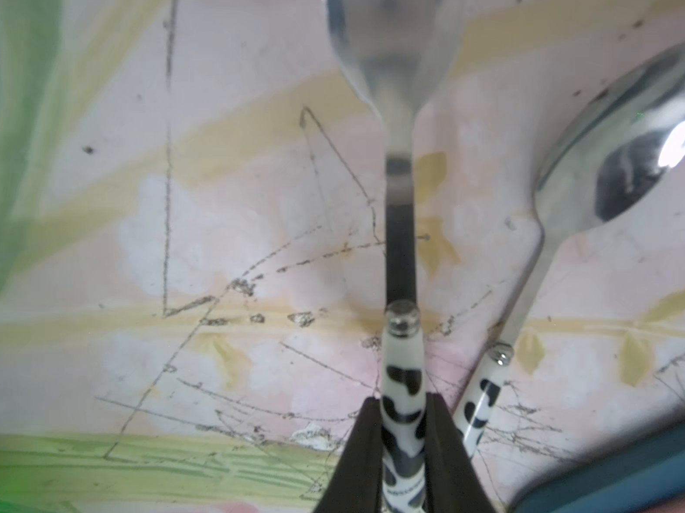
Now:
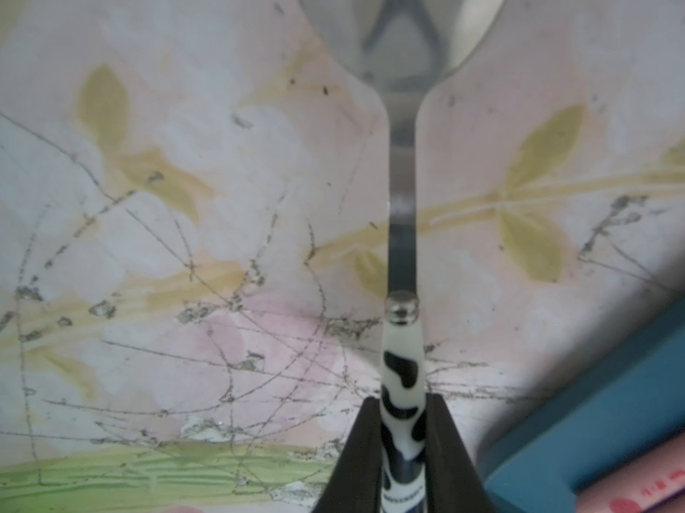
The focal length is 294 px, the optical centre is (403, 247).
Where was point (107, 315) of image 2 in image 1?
[302, 323]
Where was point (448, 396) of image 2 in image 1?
[522, 448]
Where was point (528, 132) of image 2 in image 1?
[669, 292]
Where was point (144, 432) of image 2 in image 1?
[257, 428]
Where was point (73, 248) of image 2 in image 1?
[314, 264]
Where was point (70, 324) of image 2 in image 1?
[262, 322]
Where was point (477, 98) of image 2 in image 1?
[654, 263]
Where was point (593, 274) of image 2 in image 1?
[656, 387]
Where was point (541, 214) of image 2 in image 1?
[649, 342]
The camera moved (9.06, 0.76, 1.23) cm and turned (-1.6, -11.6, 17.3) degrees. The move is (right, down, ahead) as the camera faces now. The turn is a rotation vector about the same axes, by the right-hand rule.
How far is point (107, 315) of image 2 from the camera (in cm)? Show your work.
Same point in image 1: (302, 323)
Lens distortion: small
With the camera's turn undone = (302, 323) rotated by (1.6, 11.6, -17.3) degrees = (389, 328)
Disparity in x = 389 - 107 = 282 px
Pixels from centre = 389 - 403 = -14 px
Depth = (focal length * move right - pixels from centre * move ahead) / disparity = (294 * 9.06 - (-14) * 1.23) / 282 = (2663.64 - (-17.22)) / 282 = 2680.86 / 282 = 9.5 cm
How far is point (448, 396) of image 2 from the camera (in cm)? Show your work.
Same point in image 1: (522, 448)
Lens distortion: small, but non-square pixels can throw off triangulation
Depth by eye ≈ 11.3 cm
